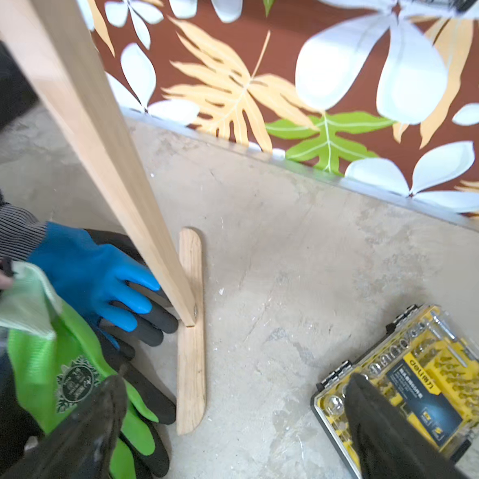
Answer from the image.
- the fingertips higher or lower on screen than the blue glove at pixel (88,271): lower
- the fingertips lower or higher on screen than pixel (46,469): higher
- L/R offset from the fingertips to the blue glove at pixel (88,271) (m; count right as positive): -0.16
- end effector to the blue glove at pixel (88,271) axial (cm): 19
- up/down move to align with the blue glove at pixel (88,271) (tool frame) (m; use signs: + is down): 0.08
